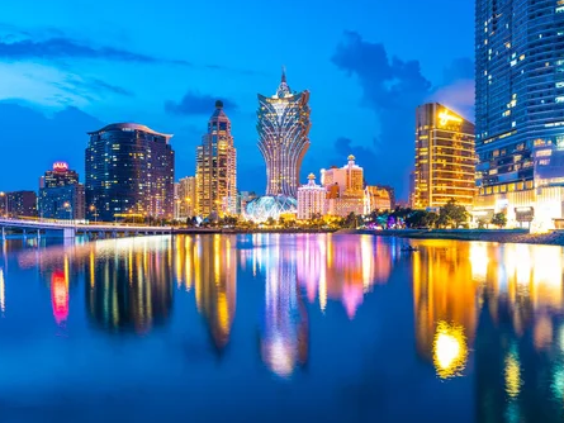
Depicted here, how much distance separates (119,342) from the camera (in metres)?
18.0

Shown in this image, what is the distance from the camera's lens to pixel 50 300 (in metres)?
27.9

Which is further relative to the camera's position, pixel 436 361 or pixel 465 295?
pixel 465 295

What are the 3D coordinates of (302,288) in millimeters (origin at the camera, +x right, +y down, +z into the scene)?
(1250, 4747, 31905)

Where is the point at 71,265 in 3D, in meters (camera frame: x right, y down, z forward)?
(-20.65, 5.32, 50.84)

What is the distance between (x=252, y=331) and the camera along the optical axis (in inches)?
767

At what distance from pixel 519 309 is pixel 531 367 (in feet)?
32.5

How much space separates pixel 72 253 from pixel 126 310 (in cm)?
5107

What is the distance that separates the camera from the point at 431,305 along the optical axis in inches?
984

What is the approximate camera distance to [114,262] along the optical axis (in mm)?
53063

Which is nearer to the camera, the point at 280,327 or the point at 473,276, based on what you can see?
the point at 280,327

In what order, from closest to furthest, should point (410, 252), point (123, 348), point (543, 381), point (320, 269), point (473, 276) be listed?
1. point (543, 381)
2. point (123, 348)
3. point (473, 276)
4. point (320, 269)
5. point (410, 252)

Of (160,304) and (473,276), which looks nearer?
(160,304)

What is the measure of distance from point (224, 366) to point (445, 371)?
620cm

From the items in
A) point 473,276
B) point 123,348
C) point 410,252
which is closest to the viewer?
point 123,348

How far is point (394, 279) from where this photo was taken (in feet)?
121

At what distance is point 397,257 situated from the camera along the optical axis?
58666 mm

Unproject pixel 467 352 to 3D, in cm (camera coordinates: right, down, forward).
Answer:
(574, 439, 1599)

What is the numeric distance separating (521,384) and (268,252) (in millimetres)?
57172

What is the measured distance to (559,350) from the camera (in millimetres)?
16215

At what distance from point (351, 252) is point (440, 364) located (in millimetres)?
55706

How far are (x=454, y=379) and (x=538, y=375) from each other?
7.46 ft

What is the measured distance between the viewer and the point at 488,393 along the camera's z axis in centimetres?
1230
